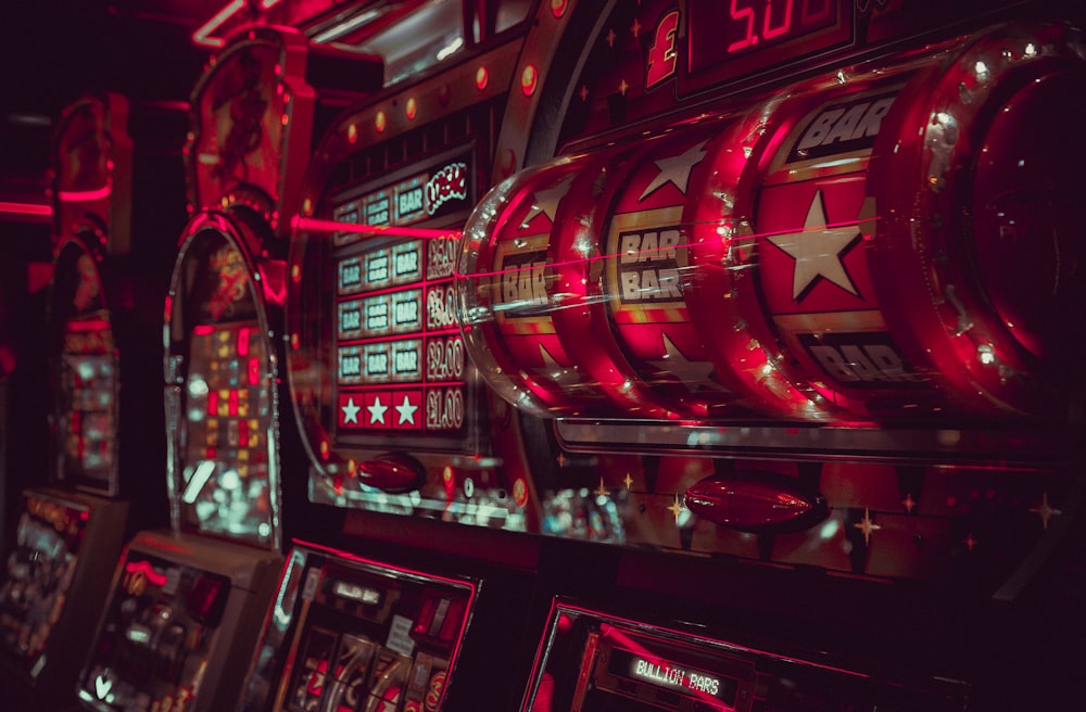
Report the longest visible dimension of the illuminated sign at <401, 306>. Reply in plain English.
0.30 metres.
Estimate the distance between the camera and the illuminated sign at <401, 306>. Reply in plain English.
Looks like 1.78 metres.
